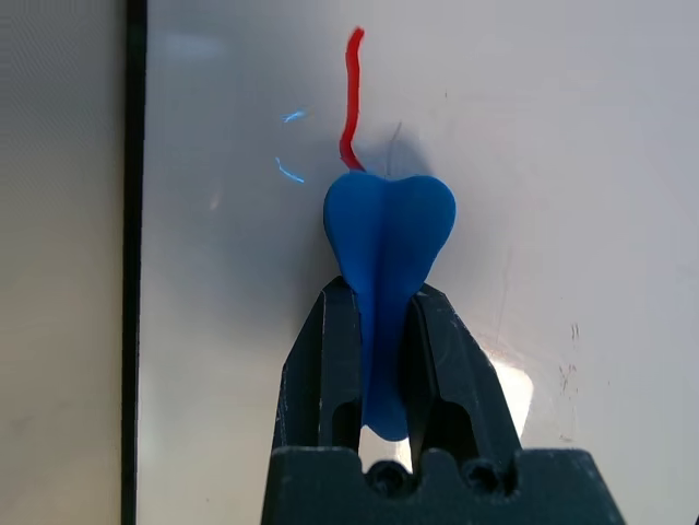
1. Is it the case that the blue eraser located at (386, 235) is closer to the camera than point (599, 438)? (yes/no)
Yes.
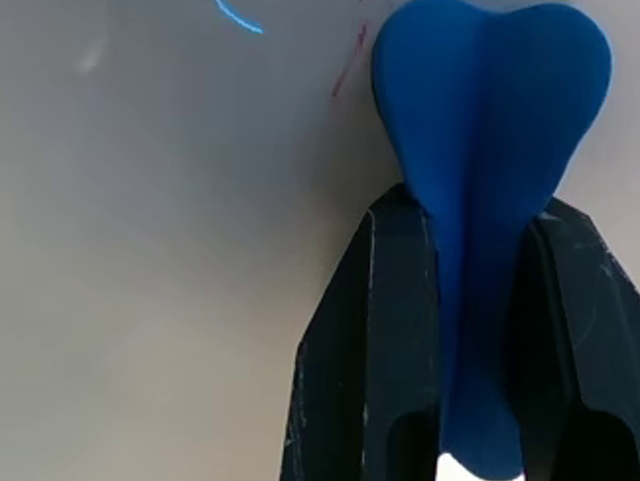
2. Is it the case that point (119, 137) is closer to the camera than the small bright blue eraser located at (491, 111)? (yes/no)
No.
